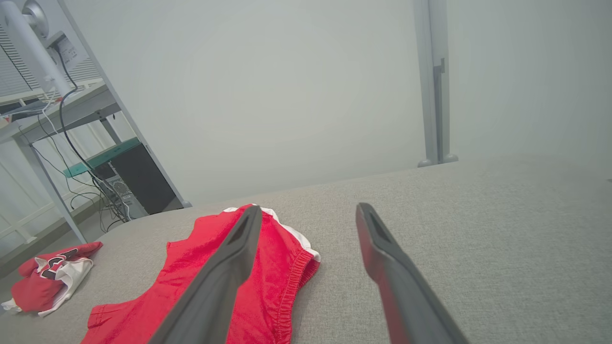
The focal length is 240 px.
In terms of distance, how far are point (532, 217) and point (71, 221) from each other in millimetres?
1681

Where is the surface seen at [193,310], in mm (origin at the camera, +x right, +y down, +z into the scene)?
(-29, 36, 60)

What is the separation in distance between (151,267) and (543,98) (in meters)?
0.923

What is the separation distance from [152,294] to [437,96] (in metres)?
0.706

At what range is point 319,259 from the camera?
274 mm

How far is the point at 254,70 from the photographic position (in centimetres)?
63.9

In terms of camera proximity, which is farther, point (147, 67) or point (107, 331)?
point (147, 67)

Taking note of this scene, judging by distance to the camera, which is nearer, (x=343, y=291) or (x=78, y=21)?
(x=343, y=291)

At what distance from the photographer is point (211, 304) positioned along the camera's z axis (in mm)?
63

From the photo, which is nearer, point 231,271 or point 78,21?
point 231,271

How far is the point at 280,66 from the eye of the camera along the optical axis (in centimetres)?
62.4

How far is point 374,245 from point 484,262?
0.718 ft

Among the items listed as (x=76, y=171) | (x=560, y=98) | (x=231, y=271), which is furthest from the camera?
(x=76, y=171)

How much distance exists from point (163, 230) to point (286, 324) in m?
0.442

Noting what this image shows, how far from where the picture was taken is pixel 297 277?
0.810 feet

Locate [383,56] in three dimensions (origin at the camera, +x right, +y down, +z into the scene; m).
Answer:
(0.193, -0.280, 0.575)

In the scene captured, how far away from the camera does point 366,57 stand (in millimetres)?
582

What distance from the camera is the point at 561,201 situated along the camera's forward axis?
25.7 cm

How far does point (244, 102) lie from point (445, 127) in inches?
21.99

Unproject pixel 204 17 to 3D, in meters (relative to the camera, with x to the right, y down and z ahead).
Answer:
(-0.260, -0.396, 0.597)

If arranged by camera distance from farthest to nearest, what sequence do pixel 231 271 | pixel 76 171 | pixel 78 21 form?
pixel 76 171 > pixel 78 21 > pixel 231 271

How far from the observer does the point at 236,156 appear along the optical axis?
30.37 inches

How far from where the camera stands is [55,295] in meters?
0.376
